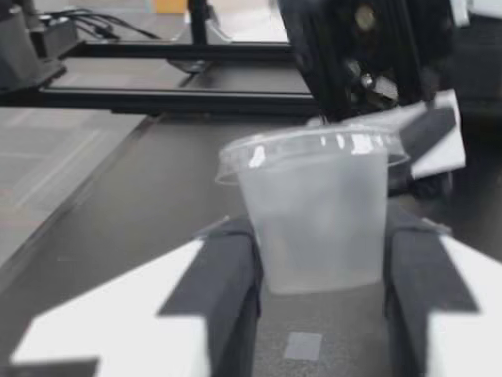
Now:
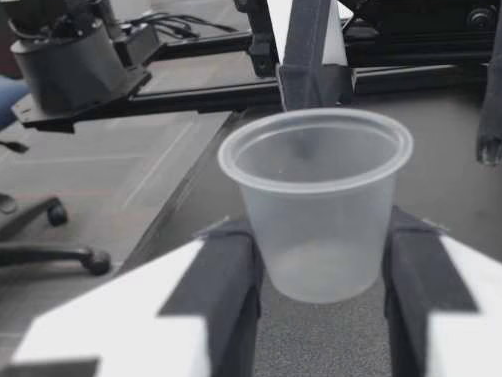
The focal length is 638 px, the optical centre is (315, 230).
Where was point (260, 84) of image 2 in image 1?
[182, 92]
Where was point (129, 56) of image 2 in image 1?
[45, 48]
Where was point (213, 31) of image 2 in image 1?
[135, 36]
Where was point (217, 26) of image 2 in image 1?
[141, 31]
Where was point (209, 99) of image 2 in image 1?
[125, 100]
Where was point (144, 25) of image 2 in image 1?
[64, 19]
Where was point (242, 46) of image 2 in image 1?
[164, 53]
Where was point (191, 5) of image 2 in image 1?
[112, 12]
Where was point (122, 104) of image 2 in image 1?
[31, 94]
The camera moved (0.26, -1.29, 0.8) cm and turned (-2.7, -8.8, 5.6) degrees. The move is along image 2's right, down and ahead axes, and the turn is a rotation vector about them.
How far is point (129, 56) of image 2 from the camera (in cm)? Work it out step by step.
In image 1: (45, 48)
Lens distortion: small
With the camera's turn undone = (45, 48) rotated by (2.7, 8.8, -5.6) degrees = (135, 47)
Disparity in y = 47 - 56 = -9 px, too small to triangulate
Estimated depth ≈ 73.1 cm
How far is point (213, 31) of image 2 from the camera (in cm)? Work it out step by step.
In image 1: (135, 36)
Lens distortion: small
With the camera's turn undone = (135, 36) rotated by (2.7, 8.8, -5.6) degrees = (216, 23)
Disparity in y = 23 - 31 = -8 px, too small to triangulate
Estimated depth ≈ 82.0 cm
